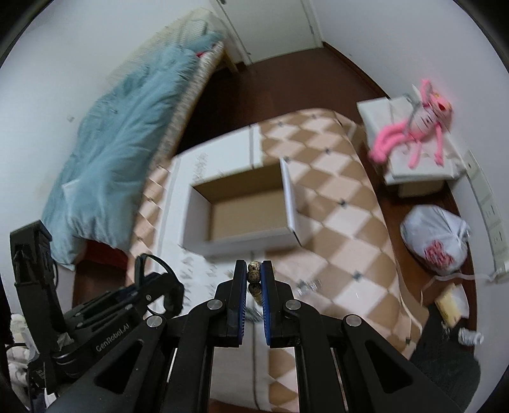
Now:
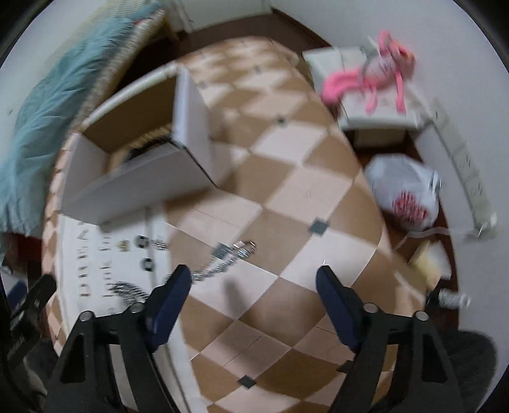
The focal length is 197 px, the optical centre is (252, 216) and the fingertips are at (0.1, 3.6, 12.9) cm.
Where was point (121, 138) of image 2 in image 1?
[222, 195]
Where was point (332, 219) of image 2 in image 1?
[366, 273]
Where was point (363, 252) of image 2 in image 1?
[380, 292]
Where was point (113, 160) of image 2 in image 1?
[215, 210]
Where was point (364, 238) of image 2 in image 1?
[382, 285]
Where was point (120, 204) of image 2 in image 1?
[235, 249]
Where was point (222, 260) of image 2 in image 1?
[301, 289]
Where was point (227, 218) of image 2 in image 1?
[306, 266]
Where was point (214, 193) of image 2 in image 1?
[299, 250]
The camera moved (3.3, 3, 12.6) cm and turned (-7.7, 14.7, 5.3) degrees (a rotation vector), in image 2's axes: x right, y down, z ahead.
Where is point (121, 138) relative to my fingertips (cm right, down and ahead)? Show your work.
Match in image 1: (222, 195)
Lens distortion: too large to triangulate
Estimated depth ≈ 21.5 cm
Right of the camera ≈ -18.6 cm
Down from the camera ≈ -11.0 cm
From the fingertips = (right, down, depth) − fingertips = (-18.6, -11.0, 21.5) − (0.1, 3.6, 12.9) = (-18.7, -14.6, 8.6) cm
Would closing now pinch that exact spot? no
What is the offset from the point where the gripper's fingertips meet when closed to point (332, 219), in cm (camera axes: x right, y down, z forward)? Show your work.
Match in image 1: (366, 273)
Lens distortion: too large to triangulate
Estimated depth ≈ 15.1 cm
Right of the camera ≈ 6.5 cm
Down from the camera ≈ 0.3 cm
From the fingertips = (right, down, depth) − fingertips = (6.5, 0.3, 15.1) − (0.1, 3.6, 12.9) = (6.4, -3.3, 2.2) cm
Would closing now pinch that exact spot? no
